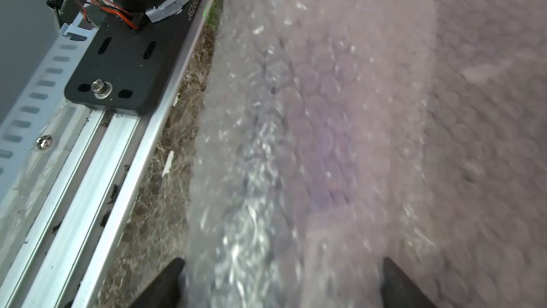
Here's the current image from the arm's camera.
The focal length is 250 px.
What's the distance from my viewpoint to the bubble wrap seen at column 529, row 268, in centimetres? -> ~11.0 cm.
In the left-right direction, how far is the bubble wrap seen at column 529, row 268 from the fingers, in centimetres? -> Right: 10.9 cm.
